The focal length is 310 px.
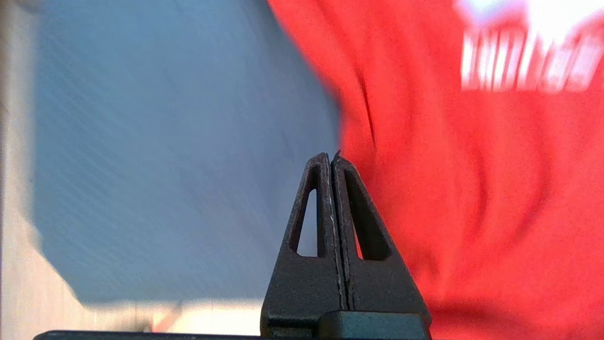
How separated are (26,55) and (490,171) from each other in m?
0.225

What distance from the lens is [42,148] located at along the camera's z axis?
0.146m

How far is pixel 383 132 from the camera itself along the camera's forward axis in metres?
0.145

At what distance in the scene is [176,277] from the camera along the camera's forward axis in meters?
0.153

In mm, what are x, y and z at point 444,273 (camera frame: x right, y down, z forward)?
(70, 49, 151)

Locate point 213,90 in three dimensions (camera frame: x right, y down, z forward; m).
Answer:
(-0.042, -0.040, 0.143)

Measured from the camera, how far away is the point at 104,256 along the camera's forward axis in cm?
15.5

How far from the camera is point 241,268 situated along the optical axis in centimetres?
15.1

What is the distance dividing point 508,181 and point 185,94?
0.514 feet

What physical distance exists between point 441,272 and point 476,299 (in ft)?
0.076

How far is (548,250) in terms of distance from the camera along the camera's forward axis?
0.145 m

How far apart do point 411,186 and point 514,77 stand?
0.217ft

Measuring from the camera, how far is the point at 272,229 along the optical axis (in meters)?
0.149

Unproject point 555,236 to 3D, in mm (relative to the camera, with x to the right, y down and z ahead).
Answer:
(121, 29, 145)

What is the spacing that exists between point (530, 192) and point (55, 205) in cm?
22.9

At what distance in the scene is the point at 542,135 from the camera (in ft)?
0.453

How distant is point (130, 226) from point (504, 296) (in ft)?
0.616

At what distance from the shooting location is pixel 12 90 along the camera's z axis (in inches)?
5.67
